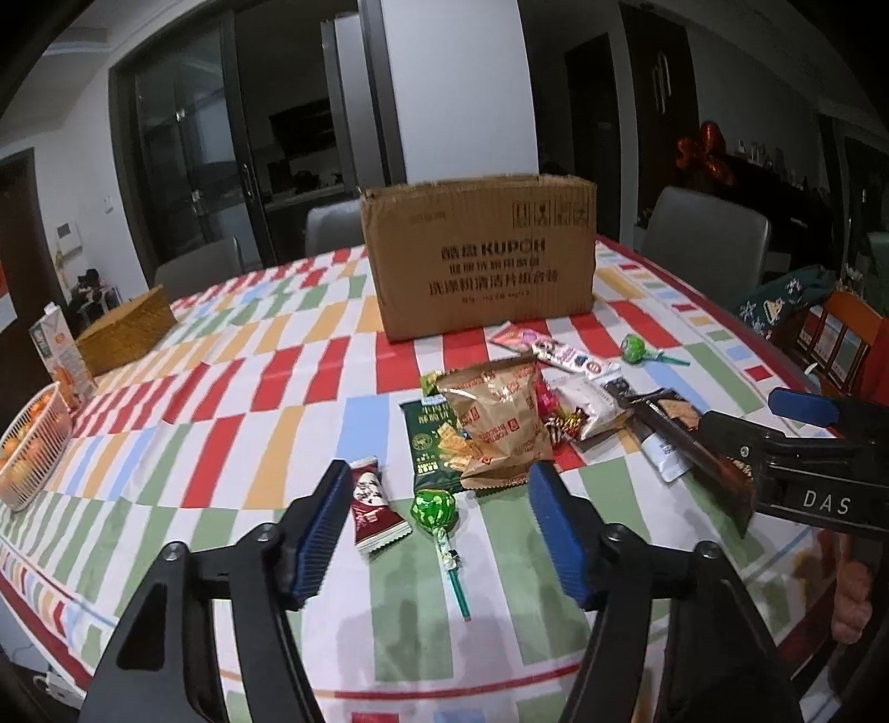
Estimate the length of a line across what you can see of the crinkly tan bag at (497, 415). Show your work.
Physical span: about 7.8 cm
Endpoints: (484, 363), (514, 484)
Span in pixels = sqrt((514 - 484)^2 + (484 - 363)^2) = 125 px
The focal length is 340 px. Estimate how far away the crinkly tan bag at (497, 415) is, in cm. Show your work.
Depth = focal length * physical span / span in pixels = 340 * 7.8 / 125 = 21.2 cm
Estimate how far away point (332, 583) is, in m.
0.16
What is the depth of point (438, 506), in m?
0.18
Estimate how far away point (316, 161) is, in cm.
288.4
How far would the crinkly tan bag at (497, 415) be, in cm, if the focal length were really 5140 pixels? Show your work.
Depth = focal length * physical span / span in pixels = 5140 * 7.8 / 125 = 320.7 cm
